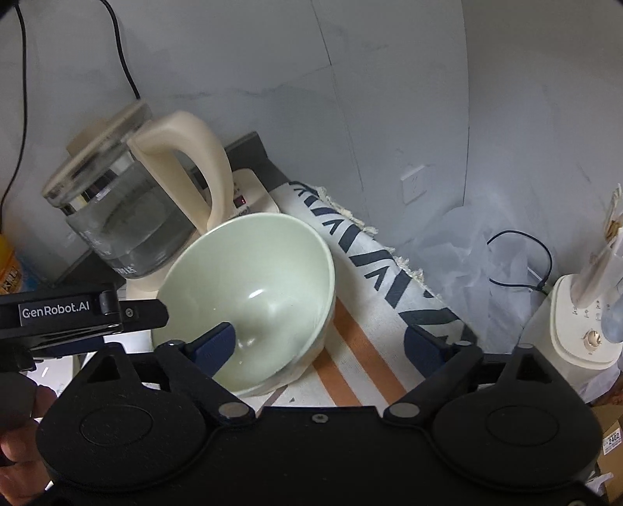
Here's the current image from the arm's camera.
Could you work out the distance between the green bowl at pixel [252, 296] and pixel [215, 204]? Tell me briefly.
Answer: roughly 99 mm
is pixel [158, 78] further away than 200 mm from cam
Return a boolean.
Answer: true
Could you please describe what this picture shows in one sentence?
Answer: A black gripper labelled GenrobotAI is positioned near a pale bowl on a patterned cloth, with a glass kettle behind it and a light marbled wall in the background.
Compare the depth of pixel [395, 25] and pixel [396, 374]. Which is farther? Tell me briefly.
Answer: Probably pixel [395, 25].
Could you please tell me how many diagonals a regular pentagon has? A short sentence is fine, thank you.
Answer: A regular pentagon has five diagonals.
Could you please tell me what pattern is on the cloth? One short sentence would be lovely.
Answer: The cloth has dark angular marks and orange-brown stripes on a white background.
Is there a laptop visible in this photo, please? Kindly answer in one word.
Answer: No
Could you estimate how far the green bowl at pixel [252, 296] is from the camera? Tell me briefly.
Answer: About 283 mm from the camera.
